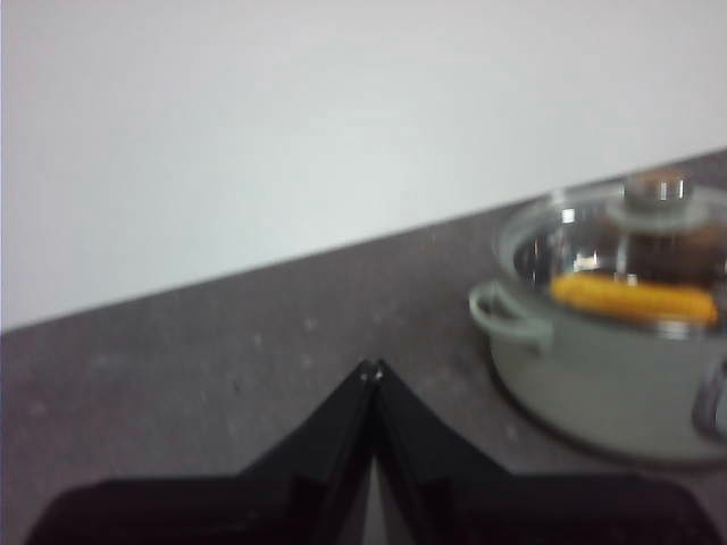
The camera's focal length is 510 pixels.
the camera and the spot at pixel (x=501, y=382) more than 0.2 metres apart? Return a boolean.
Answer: true
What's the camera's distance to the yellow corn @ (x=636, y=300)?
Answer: 0.434 metres
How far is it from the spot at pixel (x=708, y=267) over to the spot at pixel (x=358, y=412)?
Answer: 0.480 metres
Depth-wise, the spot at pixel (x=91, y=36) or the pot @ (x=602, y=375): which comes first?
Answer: the pot @ (x=602, y=375)
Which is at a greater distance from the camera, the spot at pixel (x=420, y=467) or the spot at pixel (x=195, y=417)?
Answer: the spot at pixel (x=195, y=417)
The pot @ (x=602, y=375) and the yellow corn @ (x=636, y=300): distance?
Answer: 0.120 metres
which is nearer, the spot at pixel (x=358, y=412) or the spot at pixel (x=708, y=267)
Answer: the spot at pixel (x=358, y=412)
